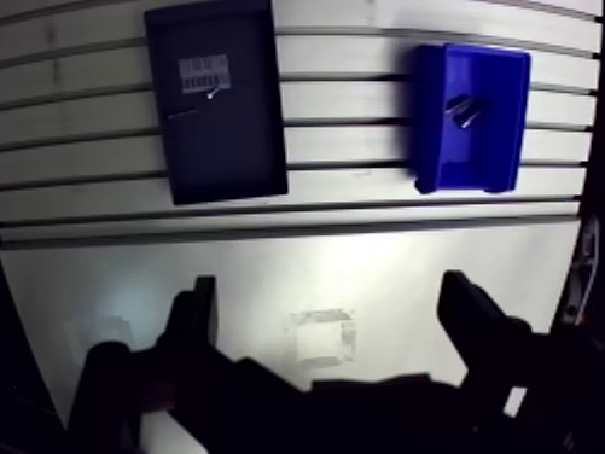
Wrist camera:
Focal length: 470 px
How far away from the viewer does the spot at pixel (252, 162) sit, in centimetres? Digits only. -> 50.1
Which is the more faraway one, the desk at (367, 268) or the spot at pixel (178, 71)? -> desk at (367, 268)
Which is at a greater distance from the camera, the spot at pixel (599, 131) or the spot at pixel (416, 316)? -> spot at pixel (599, 131)
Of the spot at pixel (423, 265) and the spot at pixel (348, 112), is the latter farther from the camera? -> no
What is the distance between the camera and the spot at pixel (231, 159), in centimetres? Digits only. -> 49.8
